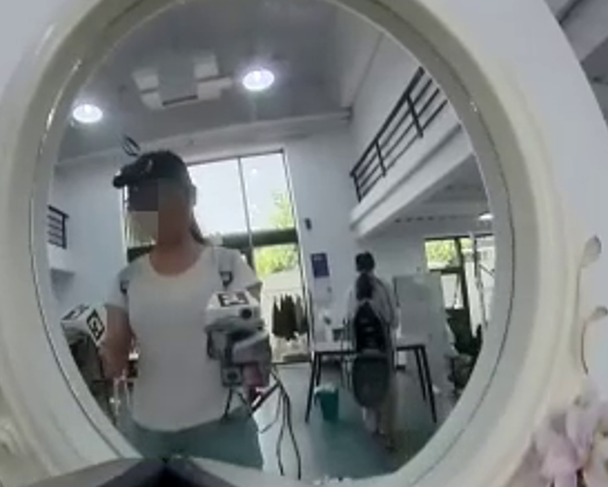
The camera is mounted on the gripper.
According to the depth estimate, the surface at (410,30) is 0.355 meters from the camera.
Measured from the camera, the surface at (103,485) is 0.063 meters away.
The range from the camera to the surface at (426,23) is 0.338 meters.
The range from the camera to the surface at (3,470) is 0.175 meters.
